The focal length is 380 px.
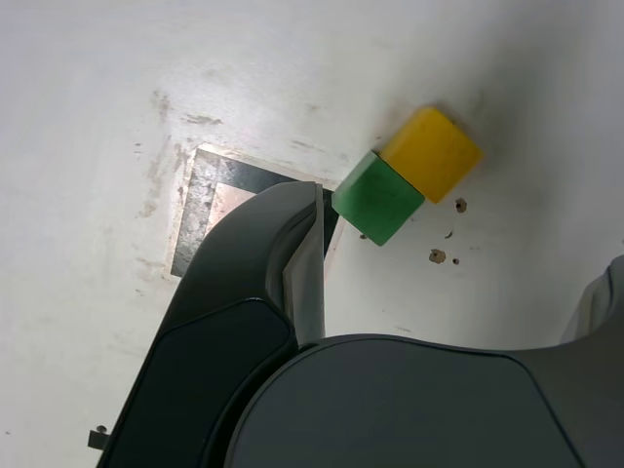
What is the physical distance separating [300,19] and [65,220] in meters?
0.219

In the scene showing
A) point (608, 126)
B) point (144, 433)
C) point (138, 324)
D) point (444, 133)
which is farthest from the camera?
point (138, 324)

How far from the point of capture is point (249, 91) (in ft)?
0.812

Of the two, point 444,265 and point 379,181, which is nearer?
point 379,181

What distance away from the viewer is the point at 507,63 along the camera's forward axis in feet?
0.774

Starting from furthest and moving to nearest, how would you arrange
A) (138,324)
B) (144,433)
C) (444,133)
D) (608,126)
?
1. (138,324)
2. (608,126)
3. (444,133)
4. (144,433)

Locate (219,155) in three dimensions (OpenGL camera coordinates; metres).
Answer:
(-0.061, 0.054, -0.261)

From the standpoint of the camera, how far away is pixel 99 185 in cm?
27.1

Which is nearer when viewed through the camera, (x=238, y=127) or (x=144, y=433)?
(x=144, y=433)

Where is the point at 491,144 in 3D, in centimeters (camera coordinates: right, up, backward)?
(12.1, 5.9, -25.1)

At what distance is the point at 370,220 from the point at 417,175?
3.8 cm

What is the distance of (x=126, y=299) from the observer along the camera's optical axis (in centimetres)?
29.7

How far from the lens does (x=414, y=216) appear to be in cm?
26.8

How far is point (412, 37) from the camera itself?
234mm

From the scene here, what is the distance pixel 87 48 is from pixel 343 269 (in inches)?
8.93

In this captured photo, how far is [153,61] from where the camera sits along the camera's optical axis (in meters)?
0.244

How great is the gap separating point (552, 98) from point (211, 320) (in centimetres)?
26.3

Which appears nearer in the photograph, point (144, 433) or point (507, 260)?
point (144, 433)

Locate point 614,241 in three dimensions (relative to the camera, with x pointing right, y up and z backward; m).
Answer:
(0.216, -0.005, -0.267)

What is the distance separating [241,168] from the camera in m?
0.263

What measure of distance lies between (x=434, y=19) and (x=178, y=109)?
0.172 m

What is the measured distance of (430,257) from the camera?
27.7 centimetres

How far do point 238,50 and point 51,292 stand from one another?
23.5 centimetres
